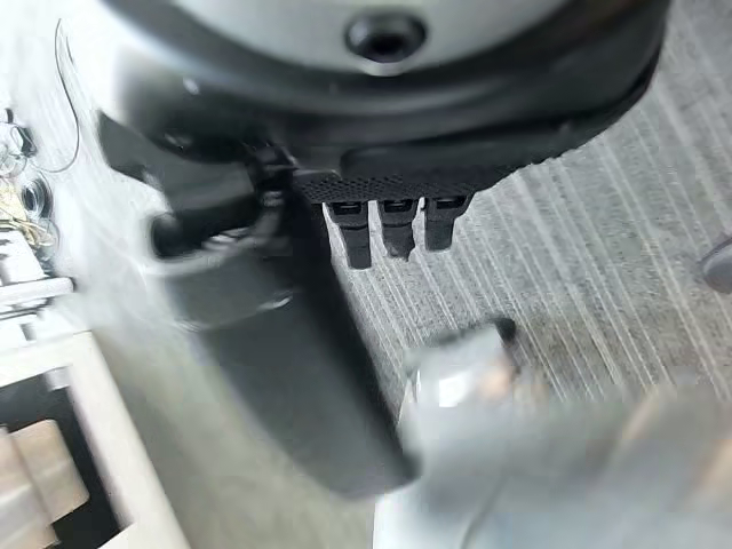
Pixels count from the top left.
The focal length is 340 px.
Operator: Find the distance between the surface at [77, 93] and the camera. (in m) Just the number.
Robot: 1.103
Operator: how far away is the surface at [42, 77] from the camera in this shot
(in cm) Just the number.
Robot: 119.2
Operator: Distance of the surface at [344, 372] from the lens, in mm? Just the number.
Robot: 76
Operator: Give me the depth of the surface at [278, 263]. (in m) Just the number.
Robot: 0.063
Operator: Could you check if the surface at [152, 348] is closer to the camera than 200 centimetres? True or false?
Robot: True
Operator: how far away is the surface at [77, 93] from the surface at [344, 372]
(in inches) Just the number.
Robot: 60.0
